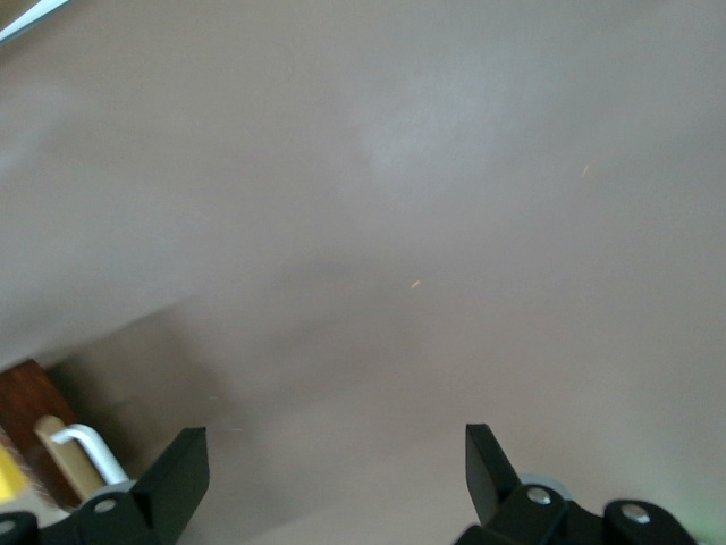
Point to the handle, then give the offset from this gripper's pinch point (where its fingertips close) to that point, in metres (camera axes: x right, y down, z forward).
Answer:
[85,445], offset (-0.276, 0.115, 0.280)

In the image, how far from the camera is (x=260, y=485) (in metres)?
0.618

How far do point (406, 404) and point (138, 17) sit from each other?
0.579m

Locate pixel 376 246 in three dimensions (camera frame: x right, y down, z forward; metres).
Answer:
(0.013, -0.034, 0.552)

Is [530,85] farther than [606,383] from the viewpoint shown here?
No

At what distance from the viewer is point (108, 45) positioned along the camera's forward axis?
0.515 metres

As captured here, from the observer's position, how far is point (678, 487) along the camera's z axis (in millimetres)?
603

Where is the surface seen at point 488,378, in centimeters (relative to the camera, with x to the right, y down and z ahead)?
(16.2, 13.8, 58.1)

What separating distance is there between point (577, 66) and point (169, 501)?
0.578 m

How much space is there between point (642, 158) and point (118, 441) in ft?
2.558

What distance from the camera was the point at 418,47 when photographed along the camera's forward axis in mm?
508

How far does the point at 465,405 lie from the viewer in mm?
589

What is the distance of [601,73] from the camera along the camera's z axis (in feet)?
1.667

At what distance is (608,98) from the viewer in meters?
0.513

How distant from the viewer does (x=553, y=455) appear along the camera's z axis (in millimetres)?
599

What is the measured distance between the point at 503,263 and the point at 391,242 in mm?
143

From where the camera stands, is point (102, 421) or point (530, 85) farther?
point (102, 421)
